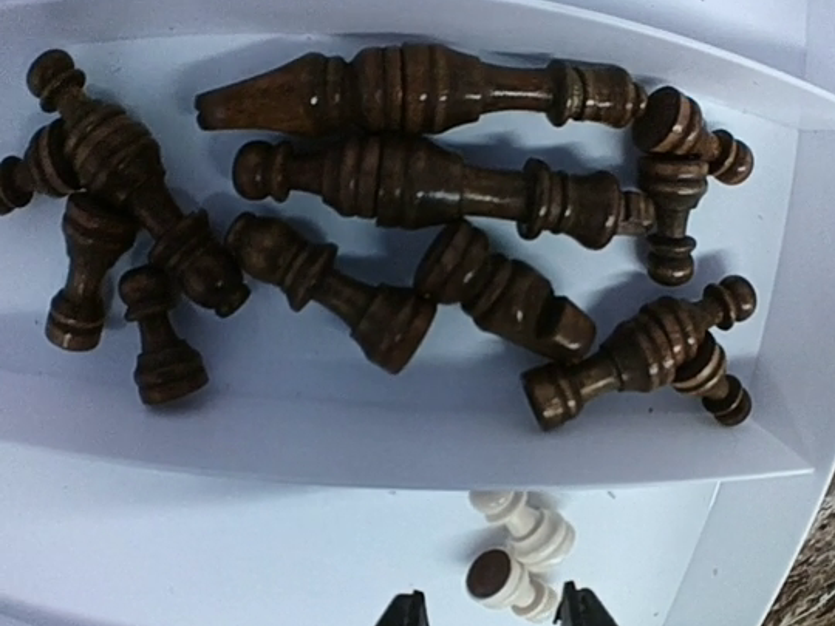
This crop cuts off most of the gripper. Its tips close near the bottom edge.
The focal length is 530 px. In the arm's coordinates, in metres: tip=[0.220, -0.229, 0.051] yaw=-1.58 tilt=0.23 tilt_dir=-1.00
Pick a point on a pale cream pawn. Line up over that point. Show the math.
Pale cream pawn: pixel (500, 581)
Going straight down, the gripper lands at: (464, 506)
Error right in the picture ~ 0.006 m
Error up in the picture ~ -0.016 m
Picture right, in the arm's axes = (cos(yaw), sin(yaw)) = (cos(-1.58), sin(-1.58)) = (-0.009, -1.000)
Picture up, in the arm's axes = (-sin(yaw), cos(yaw)) = (1.000, -0.009)
Move = error right * picture right + error up * picture up = 0.006 * (-0.009, -1.000) + (-0.016) * (1.000, -0.009) = (-0.016, -0.006) m
Target = tip + move = (0.220, -0.229) + (-0.016, -0.006) = (0.204, -0.235) m
Length of the move = sqrt((-0.016)**2 + (-0.006)**2) = 0.017 m
Lined up already (within 0.02 m)? 0.017 < 0.02, so yes
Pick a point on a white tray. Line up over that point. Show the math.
White tray: pixel (221, 561)
Going straight down, the gripper lands at: (464, 506)
Error right in the picture ~ -0.068 m
Error up in the picture ~ -0.015 m
Picture right, in the arm's axes = (cos(yaw), sin(yaw)) = (cos(-1.58), sin(-1.58)) = (-0.009, -1.000)
Picture up, in the arm's axes = (-sin(yaw), cos(yaw)) = (1.000, -0.009)
Move = error right * picture right + error up * picture up = -0.068 * (-0.009, -1.000) + (-0.015) * (1.000, -0.009) = (-0.014, 0.068) m
Target = tip + move = (0.220, -0.229) + (-0.014, 0.068) = (0.206, -0.161) m
Length of the move = sqrt((-0.014)**2 + 0.068**2) = 0.069 m
Lined up already (within 0.02 m)? 0.069 >= 0.02, so no
